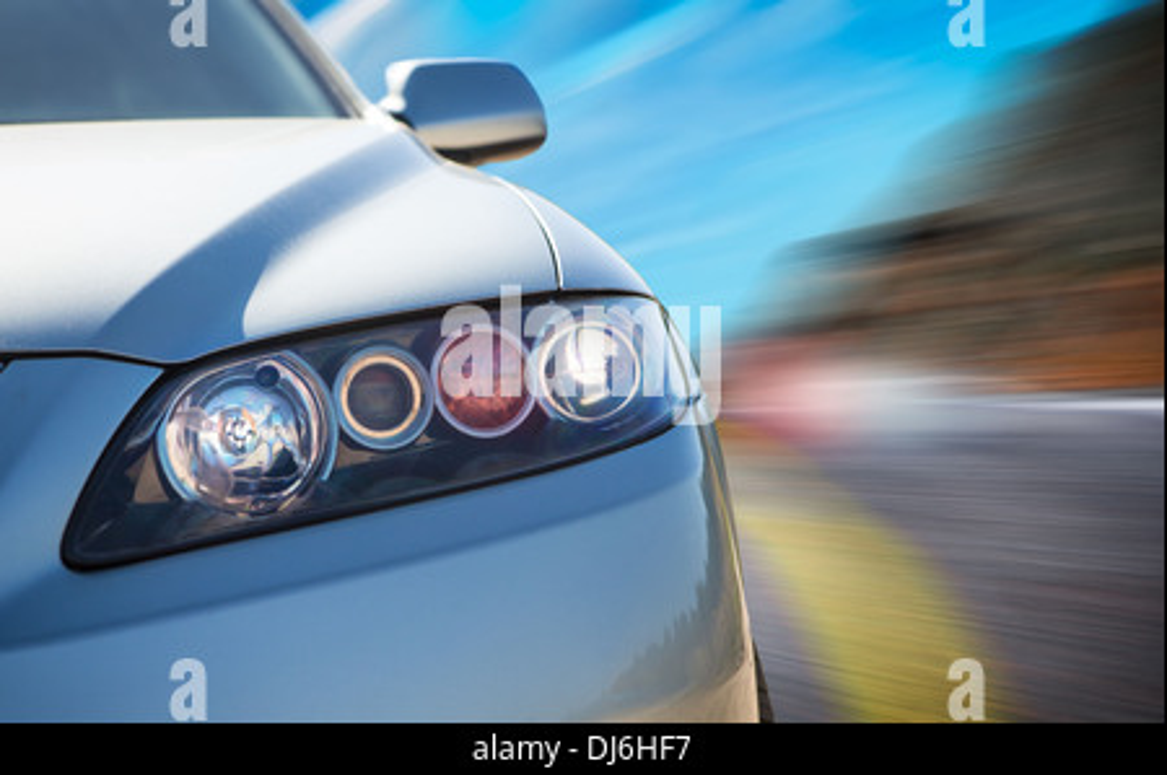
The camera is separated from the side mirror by 237 cm.
